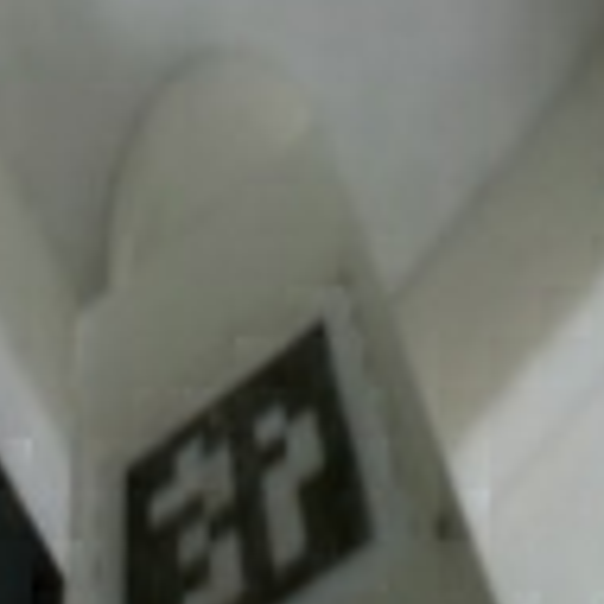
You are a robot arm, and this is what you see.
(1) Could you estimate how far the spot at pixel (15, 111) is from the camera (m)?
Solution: 0.134 m
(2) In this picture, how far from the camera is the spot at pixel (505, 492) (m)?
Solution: 0.131 m
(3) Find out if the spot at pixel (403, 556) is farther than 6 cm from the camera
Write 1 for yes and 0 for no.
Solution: 1
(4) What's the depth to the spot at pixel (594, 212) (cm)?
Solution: 13.2 cm
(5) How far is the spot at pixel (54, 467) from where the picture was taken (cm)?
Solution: 11.8 cm
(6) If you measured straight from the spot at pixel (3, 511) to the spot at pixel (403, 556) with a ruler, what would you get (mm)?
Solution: 92 mm
